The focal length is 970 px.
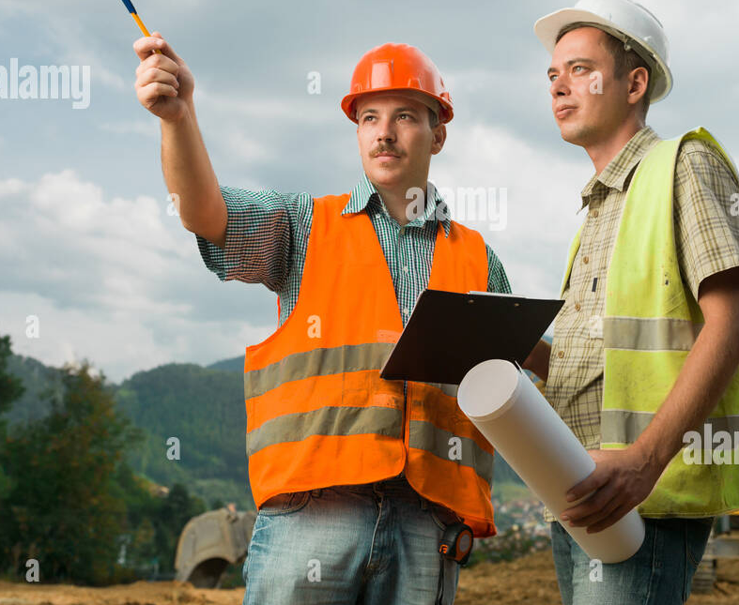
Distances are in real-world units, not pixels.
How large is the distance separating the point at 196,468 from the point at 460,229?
6759cm

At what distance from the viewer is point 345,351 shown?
2.72 meters

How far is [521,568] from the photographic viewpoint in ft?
55.7

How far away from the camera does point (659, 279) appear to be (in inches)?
91.1

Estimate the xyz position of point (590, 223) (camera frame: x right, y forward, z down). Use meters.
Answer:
(0.63, 2.71, -0.22)

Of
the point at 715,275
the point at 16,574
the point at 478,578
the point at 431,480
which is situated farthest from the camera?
the point at 16,574

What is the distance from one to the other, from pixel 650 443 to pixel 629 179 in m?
0.81

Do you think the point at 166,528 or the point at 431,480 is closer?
the point at 431,480

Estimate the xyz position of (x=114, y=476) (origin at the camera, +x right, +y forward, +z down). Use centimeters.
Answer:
(-746, 2958, 511)

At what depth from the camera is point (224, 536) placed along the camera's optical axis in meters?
14.9

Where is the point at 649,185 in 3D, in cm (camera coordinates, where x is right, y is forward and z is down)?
(72, 243, -30)

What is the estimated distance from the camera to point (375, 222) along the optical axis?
3009mm

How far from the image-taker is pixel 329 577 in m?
2.59

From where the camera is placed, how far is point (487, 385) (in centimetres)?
211

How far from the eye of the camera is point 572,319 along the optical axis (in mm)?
2583

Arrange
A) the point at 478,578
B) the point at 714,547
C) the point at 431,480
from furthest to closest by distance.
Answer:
the point at 478,578
the point at 714,547
the point at 431,480

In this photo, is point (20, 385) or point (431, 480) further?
point (20, 385)

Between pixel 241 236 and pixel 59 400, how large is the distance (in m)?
29.8

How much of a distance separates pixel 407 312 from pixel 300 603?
85cm

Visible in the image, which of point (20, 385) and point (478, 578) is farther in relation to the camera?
point (20, 385)

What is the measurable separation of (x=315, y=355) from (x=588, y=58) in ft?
3.70

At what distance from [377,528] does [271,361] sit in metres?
0.56

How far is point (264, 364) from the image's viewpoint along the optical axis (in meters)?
2.83
